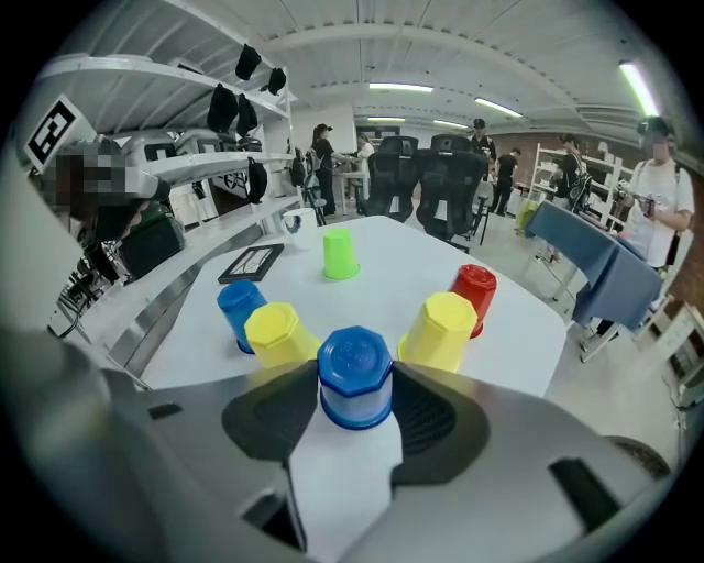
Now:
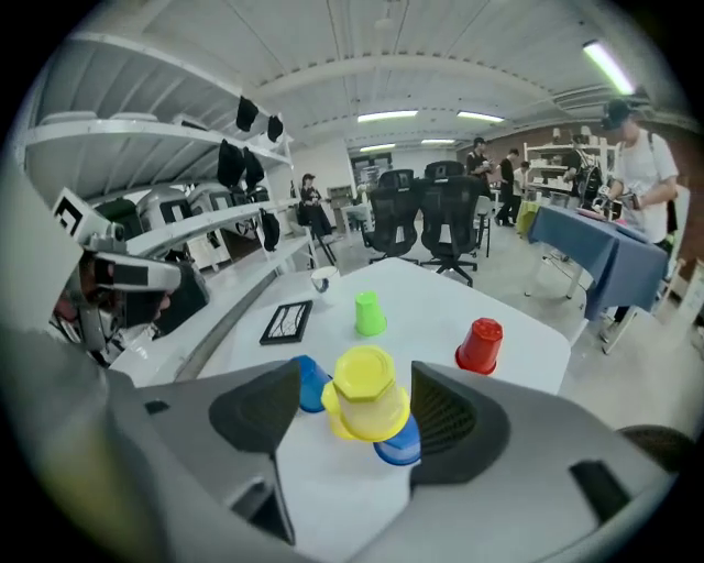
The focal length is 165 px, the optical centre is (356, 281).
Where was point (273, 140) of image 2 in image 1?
[274, 93]
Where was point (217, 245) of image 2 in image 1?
[202, 196]
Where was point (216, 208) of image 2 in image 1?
[202, 151]
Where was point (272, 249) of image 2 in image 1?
[257, 201]
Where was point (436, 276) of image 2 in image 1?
[424, 236]
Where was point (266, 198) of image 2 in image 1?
[258, 150]
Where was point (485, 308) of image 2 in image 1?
hidden
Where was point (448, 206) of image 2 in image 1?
[449, 187]
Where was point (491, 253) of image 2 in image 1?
[484, 242]
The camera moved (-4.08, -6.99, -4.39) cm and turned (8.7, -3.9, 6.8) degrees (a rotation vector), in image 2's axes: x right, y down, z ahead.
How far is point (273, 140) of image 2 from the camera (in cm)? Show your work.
In image 1: (274, 93)
Lens distortion: too large to triangulate
Depth ≈ 112.2 cm
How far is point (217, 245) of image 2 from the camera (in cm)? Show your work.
In image 1: (202, 196)
Lens distortion: too large to triangulate
Depth ≈ 118.2 cm
